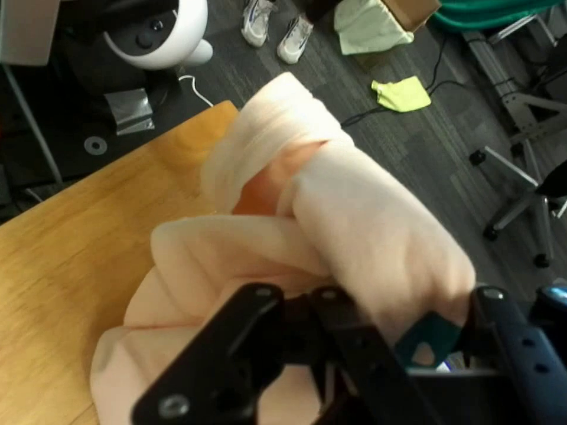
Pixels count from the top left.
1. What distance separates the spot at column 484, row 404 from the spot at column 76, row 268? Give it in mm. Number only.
329
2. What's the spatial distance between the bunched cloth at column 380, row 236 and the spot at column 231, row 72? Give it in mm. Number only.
1533
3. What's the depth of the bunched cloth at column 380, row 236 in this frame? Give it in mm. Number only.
131
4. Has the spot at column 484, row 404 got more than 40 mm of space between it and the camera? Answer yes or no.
Yes
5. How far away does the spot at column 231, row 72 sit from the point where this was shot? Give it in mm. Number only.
1562
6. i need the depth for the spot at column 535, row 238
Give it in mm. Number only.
2142
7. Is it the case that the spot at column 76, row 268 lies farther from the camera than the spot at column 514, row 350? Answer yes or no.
Yes
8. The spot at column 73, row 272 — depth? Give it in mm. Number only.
344
